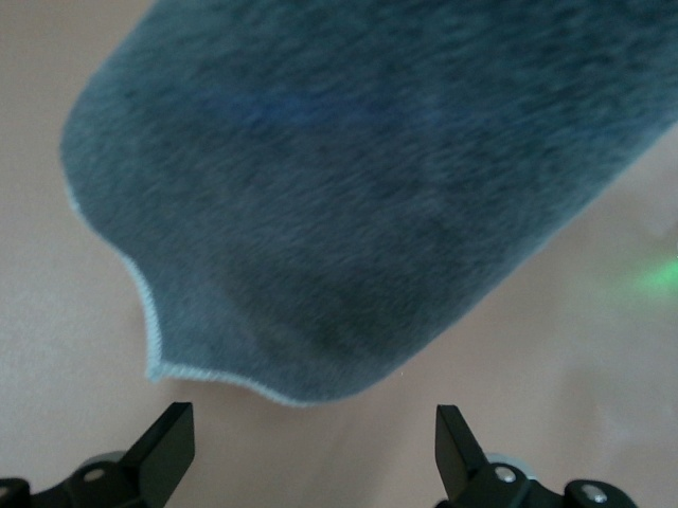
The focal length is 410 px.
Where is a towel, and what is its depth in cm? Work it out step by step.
Location: (314, 177)
Edge pixels: (71, 202), (589, 202)
Span in the image = 589 - 71 = 518 px
Real span: about 15.9 cm
Depth = focal length * real span / span in the image = 410 * 15.9 / 518 = 12.6 cm
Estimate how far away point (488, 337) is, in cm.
40.7
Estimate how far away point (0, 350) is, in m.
0.234
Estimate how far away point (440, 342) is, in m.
0.378
